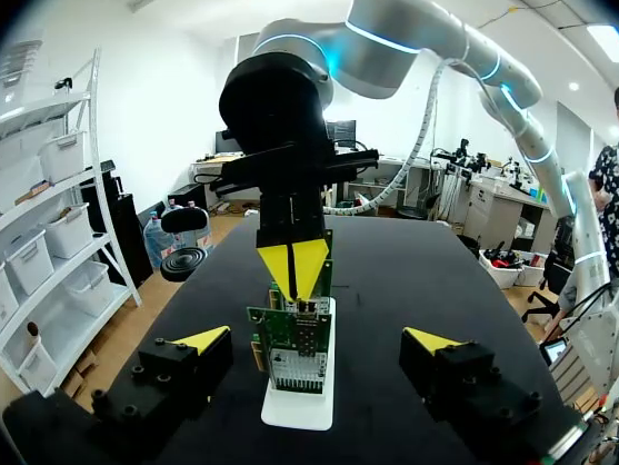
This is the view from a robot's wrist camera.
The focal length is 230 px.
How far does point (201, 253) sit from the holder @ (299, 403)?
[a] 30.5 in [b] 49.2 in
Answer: [b] 49.2 in
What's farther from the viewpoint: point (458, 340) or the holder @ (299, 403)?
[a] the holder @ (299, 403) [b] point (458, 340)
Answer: [b] point (458, 340)
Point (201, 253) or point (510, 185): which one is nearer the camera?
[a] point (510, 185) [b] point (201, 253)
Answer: [b] point (201, 253)
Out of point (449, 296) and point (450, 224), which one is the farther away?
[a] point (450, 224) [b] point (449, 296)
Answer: [a] point (450, 224)
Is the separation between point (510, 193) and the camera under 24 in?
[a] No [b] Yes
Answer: [a] No
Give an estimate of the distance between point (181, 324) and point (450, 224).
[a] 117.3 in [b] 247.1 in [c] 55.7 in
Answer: [a] 117.3 in
